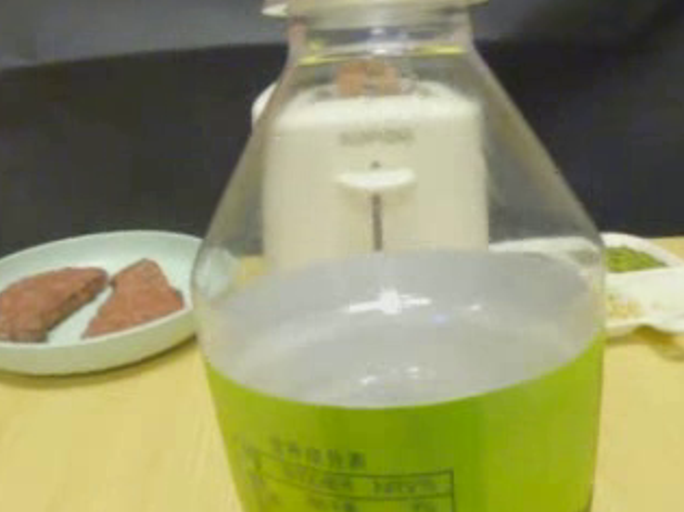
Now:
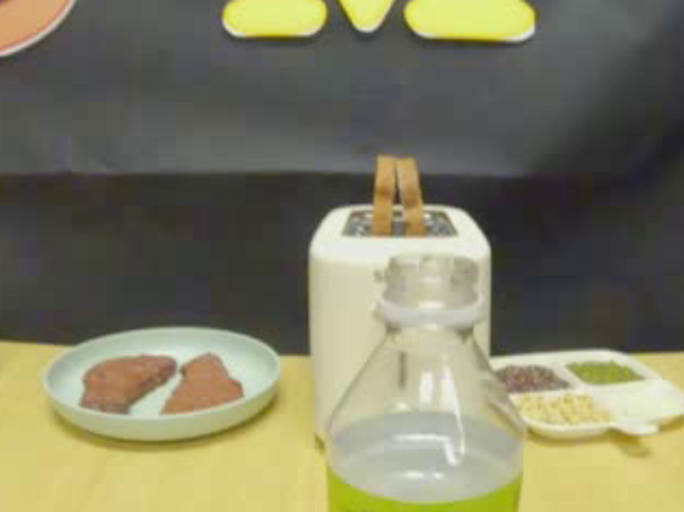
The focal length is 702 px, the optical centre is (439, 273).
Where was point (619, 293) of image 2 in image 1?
[623, 171]
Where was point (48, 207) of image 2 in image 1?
out of view
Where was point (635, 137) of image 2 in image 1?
[630, 0]
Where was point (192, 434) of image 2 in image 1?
[121, 361]
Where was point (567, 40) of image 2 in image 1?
out of view
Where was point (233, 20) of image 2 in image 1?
out of view
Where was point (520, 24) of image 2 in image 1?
out of view
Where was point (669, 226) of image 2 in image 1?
[673, 100]
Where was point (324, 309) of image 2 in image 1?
[275, 184]
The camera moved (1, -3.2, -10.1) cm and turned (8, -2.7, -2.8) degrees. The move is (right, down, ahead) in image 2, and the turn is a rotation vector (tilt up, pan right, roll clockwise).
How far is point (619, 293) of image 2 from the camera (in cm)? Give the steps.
Match in image 1: (623, 171)
Lens distortion: too large to triangulate
Depth by eye ≈ 75.8 cm
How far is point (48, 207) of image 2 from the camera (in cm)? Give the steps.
Match in image 1: out of view, so can't triangulate
Depth by eye ≈ 65.3 cm
